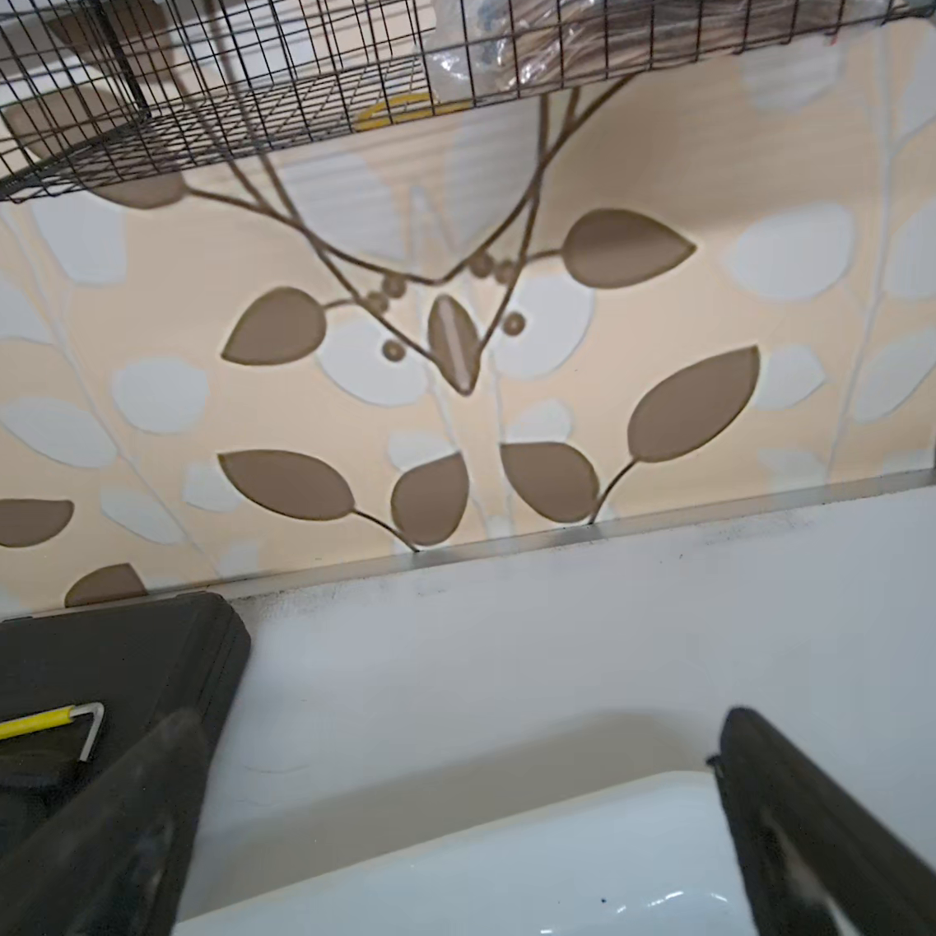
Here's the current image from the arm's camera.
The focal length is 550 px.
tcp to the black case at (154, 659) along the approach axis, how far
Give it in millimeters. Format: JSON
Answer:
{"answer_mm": 212}
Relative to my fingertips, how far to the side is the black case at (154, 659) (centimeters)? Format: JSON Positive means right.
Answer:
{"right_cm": -21.1}
